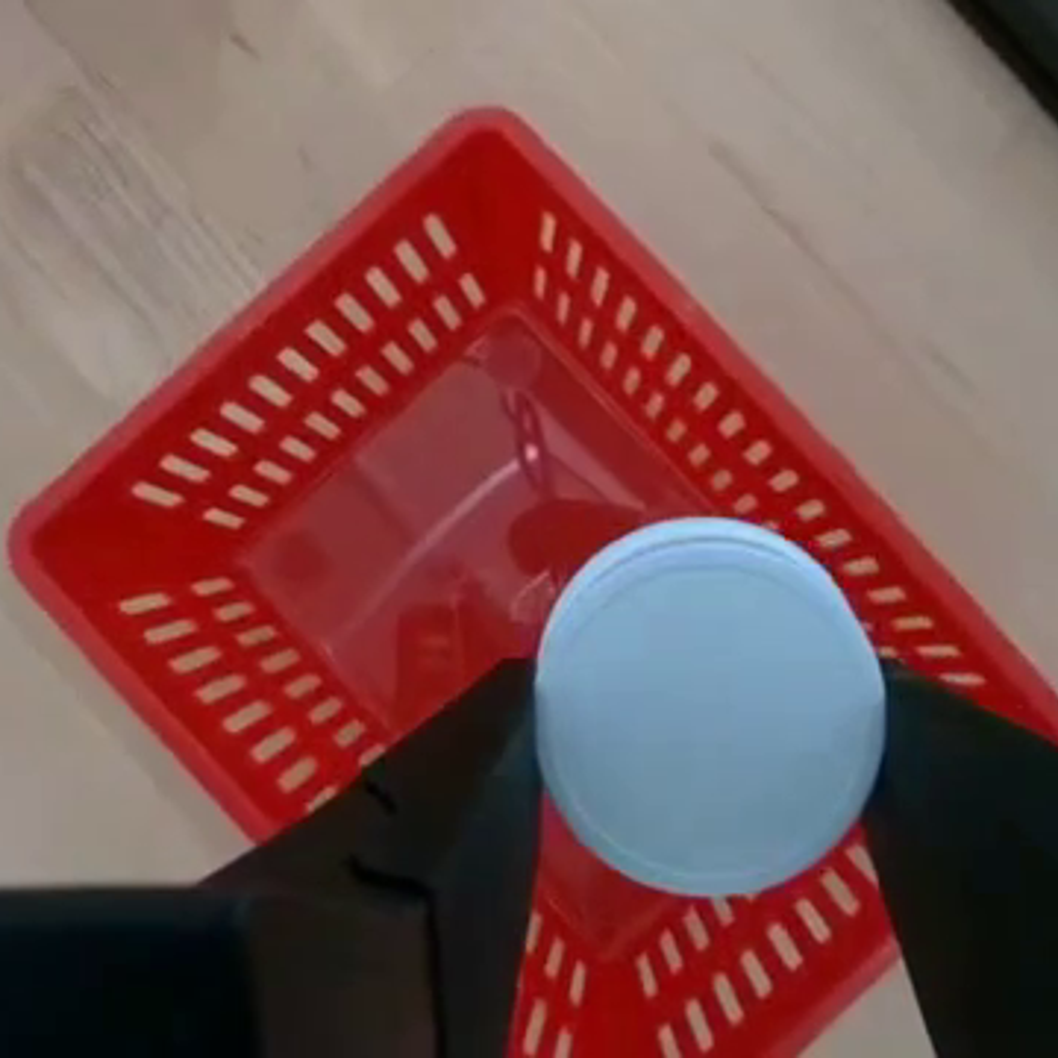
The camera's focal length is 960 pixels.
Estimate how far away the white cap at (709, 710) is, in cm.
10.0
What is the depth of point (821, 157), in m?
0.215
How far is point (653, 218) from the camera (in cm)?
21.5
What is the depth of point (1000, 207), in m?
0.215
